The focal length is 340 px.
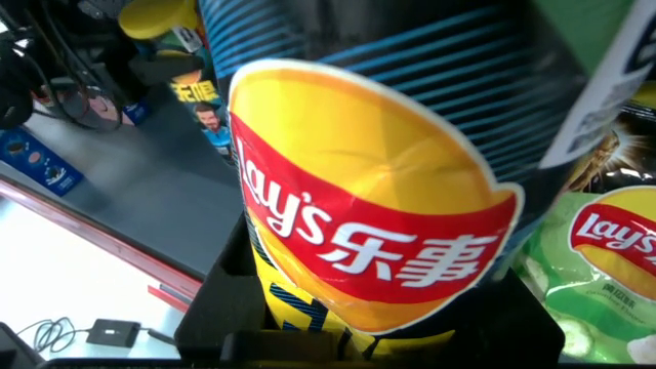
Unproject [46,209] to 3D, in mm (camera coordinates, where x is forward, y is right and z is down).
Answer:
(509, -424, 42)

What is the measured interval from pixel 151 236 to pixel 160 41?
257 mm

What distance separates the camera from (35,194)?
0.513 meters

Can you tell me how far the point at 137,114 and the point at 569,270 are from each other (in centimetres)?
60.3

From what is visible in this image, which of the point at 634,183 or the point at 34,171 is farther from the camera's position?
the point at 34,171

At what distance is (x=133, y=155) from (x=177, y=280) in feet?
0.787

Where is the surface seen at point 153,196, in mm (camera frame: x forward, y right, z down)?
(475, -243, 20)

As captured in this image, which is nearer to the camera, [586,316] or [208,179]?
[586,316]

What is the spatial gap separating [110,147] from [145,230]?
0.196m

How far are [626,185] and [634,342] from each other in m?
0.110

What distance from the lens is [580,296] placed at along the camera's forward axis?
0.224 metres

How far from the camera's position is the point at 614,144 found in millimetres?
198

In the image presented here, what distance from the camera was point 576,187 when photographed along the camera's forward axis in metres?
0.203

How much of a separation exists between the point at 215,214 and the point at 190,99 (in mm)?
159

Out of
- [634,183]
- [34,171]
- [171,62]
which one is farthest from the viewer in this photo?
[34,171]

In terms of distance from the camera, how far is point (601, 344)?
230mm

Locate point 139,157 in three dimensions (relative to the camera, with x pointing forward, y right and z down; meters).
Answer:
(0.524, -0.289, -0.039)

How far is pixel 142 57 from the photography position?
1.019 feet

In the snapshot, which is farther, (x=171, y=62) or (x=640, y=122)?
(x=171, y=62)

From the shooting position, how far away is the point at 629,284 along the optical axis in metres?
0.204

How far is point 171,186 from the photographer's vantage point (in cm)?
47.8

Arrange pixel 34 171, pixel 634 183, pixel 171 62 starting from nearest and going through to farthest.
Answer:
pixel 634 183
pixel 171 62
pixel 34 171

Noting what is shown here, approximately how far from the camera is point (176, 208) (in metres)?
0.454
